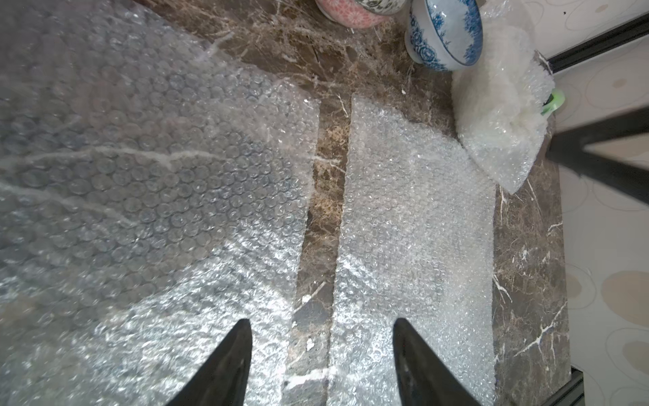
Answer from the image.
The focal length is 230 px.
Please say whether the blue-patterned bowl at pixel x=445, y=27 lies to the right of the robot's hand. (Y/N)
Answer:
Y
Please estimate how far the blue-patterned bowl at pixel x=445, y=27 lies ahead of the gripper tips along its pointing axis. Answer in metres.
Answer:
0.319
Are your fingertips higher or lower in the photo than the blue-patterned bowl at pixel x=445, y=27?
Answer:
lower
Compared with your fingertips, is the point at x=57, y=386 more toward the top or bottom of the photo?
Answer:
bottom
